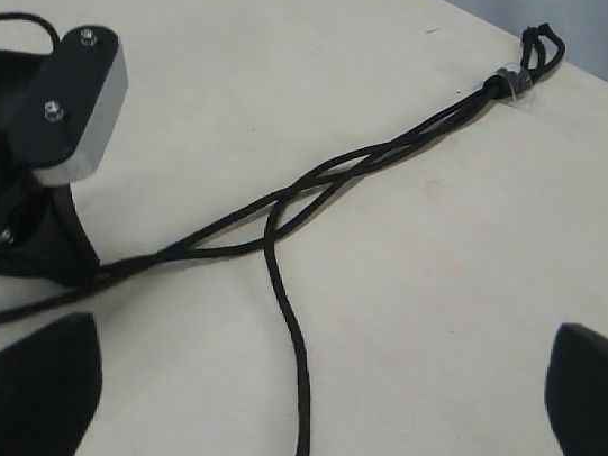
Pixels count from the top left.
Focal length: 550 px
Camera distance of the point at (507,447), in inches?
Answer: It's 12.1 inches away.
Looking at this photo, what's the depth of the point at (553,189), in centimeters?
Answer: I'd say 45.1 centimeters.
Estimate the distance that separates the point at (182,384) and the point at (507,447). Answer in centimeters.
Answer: approx 18.2 centimeters
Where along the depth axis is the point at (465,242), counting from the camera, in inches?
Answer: 15.9 inches from the camera.
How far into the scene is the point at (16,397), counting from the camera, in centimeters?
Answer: 9.1 centimeters or so.
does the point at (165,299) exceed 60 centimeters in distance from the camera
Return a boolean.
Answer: False
